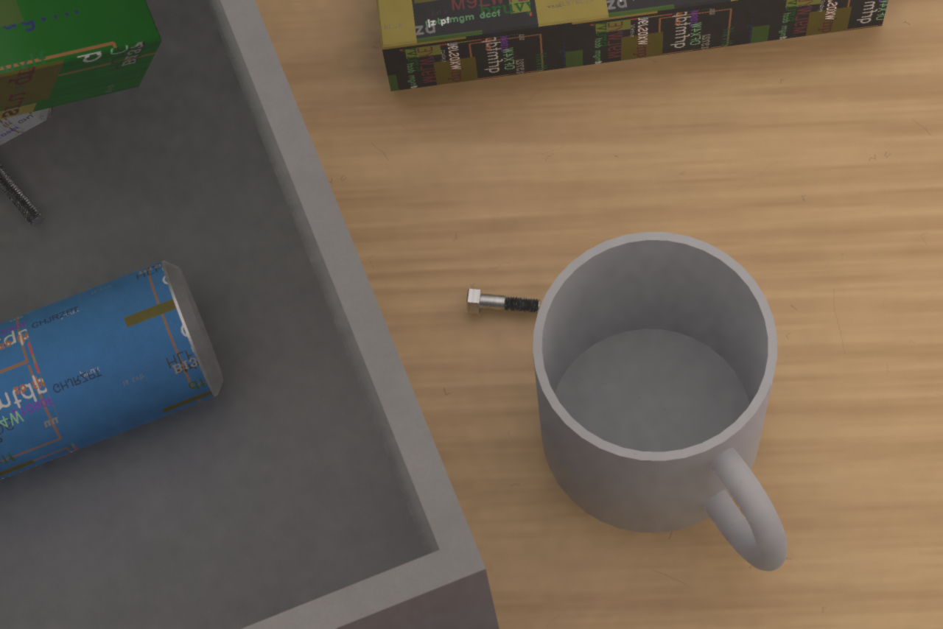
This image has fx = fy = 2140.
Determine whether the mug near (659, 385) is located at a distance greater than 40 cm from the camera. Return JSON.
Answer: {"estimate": true}
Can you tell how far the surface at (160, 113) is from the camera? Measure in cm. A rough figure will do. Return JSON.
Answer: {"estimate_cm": 85}
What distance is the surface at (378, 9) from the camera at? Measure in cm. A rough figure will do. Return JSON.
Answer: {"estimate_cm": 82}
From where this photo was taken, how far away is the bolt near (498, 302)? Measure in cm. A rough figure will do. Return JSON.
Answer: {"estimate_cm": 80}
